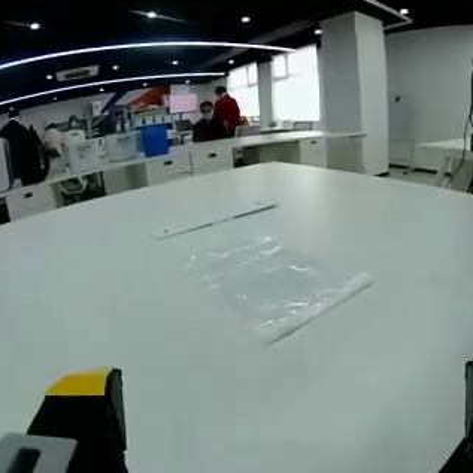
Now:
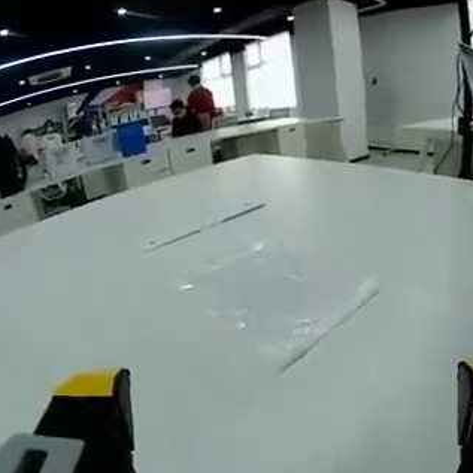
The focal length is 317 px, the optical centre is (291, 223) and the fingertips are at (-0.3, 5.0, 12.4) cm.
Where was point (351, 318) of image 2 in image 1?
[343, 304]
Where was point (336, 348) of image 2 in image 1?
[327, 330]
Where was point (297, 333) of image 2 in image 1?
[287, 314]
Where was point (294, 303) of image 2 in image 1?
[291, 289]
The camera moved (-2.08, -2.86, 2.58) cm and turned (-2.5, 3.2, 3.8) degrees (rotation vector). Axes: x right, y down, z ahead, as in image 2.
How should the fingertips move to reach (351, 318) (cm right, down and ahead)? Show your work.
Match in image 1: (343, 304)
Lens distortion: small
Corrected for the turn = (343, 304) rotated by (2.5, -3.2, -3.8) degrees = (329, 286)
Shift in y = 286 - 318 = -32 px
Pixels from centre = 286 - 223 = 63 px
Depth = (focal length * move down - pixels from centre * move ahead) / shift = (317 * (-2.86) - 63 * 2.58) / (-32) = (-906.62 - 162.54) / (-32) = -1069.16 / (-32) = 33.4 cm
Right of the camera ~ 6.6 cm
Down from the camera ~ 10.5 cm
Offset = (right, down, depth) - fingertips = (6.6, 10.5, 33.4) - (-0.3, 5.0, 12.4) = (6.9, 5.5, 21.0) cm
Between the fingers? no
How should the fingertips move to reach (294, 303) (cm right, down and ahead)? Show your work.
Match in image 1: (291, 289)
Lens distortion: small
Corrected for the turn = (291, 289) rotated by (2.5, -3.2, -3.8) degrees = (277, 275)
Shift in y = 275 - 303 = -28 px
Pixels from centre = 275 - 223 = 52 px
Depth = (focal length * move down - pixels from centre * move ahead) / shift = (317 * (-2.86) - 52 * 2.58) / (-28) = (-906.62 - 134.16) / (-28) = -1040.78 / (-28) = 37.2 cm
Right of the camera ~ 0.3 cm
Down from the camera ~ 9.7 cm
Offset = (right, down, depth) - fingertips = (0.3, 9.7, 37.2) - (-0.3, 5.0, 12.4) = (0.6, 4.7, 24.8) cm
Between the fingers? no
